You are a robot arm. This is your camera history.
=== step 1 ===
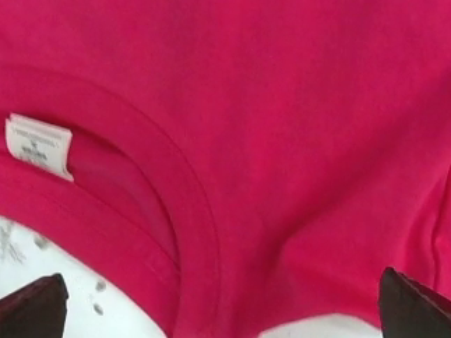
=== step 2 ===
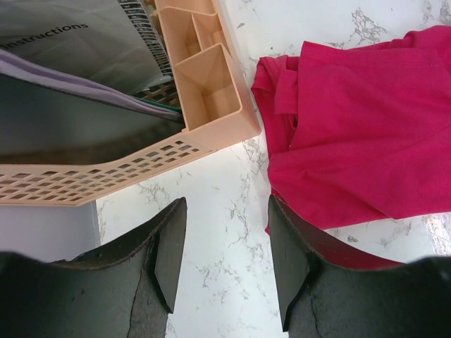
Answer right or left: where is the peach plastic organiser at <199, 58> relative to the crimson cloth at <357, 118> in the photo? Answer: left
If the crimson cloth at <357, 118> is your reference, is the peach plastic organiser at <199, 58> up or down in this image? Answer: up
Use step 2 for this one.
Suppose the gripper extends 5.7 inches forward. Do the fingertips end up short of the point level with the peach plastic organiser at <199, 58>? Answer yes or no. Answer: yes
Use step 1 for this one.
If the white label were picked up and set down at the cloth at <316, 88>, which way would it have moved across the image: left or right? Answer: right
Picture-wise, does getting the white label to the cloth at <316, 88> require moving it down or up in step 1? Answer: up
